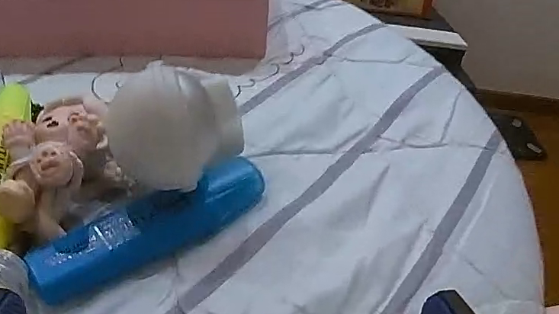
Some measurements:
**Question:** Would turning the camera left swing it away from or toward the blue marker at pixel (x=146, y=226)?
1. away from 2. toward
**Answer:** 2

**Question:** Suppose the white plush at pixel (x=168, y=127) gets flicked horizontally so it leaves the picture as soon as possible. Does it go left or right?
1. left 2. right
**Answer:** 1

